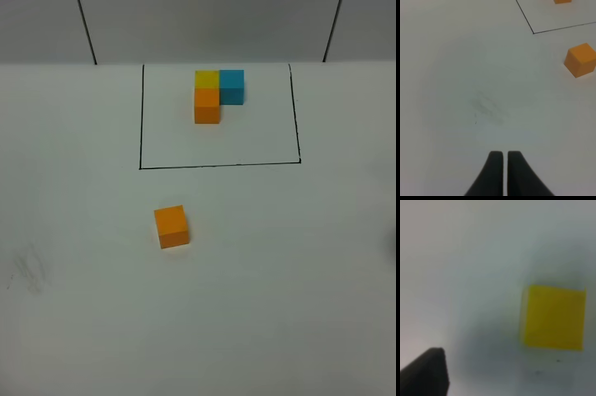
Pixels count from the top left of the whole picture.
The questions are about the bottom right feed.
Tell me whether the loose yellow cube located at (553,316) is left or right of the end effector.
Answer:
right
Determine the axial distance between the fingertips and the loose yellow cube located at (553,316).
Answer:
About 0.049 m, forward only.
